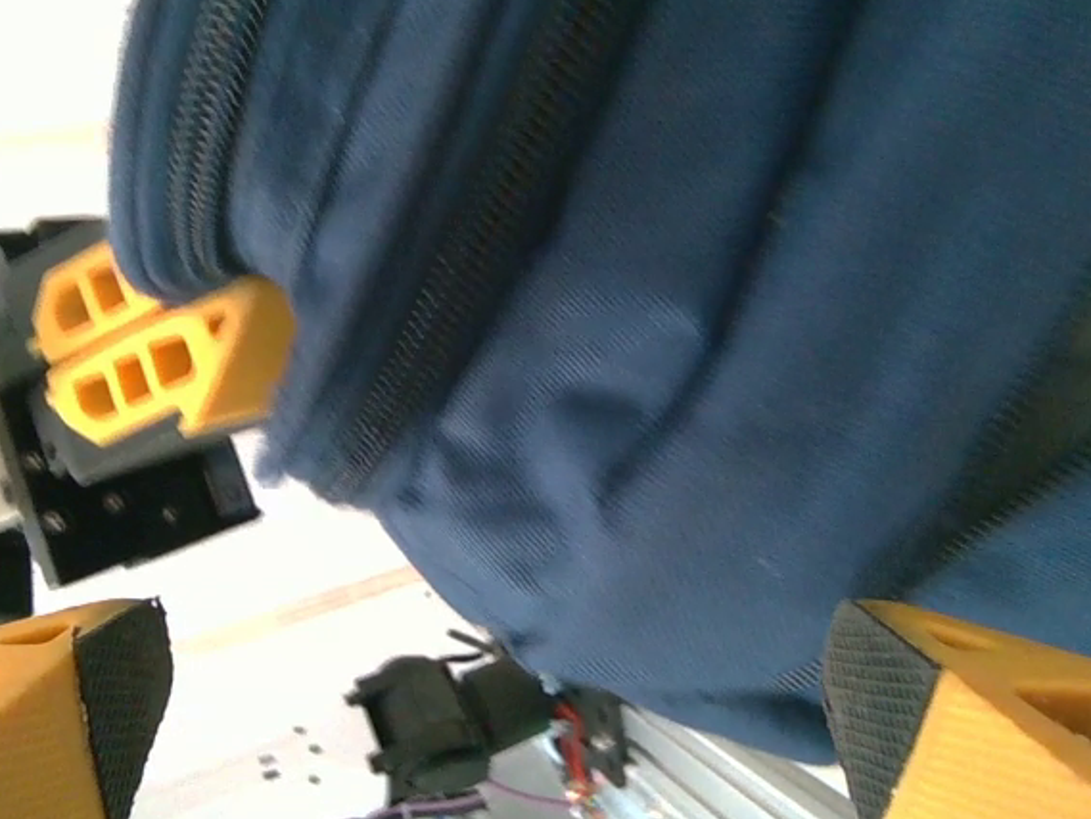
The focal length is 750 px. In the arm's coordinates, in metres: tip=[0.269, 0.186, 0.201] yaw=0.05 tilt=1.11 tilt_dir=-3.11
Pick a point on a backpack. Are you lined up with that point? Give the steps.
Backpack: pixel (677, 227)
Where the gripper would land if lowered vertically: (776, 542)
Offset right in the image ≈ -0.018 m
Offset up in the image ≈ 0.045 m
Image right, in the arm's axes = (cos(yaw), sin(yaw)) = (cos(0.05), sin(0.05)) = (0.999, 0.050)
Image up, in the arm's axes = (-sin(yaw), cos(yaw)) = (-0.050, 0.999)
Move = offset right · image right + offset up · image up = -0.018 · (0.999, 0.050) + 0.045 · (-0.050, 0.999) = (-0.020, 0.044) m
Target = tip + move = (0.269, 0.186) + (-0.020, 0.044) = (0.249, 0.230) m
Length of the move = √((-0.020)² + 0.044²) = 0.048 m
Lined up (within 0.02 m)? 0.048 ≥ 0.02, so no
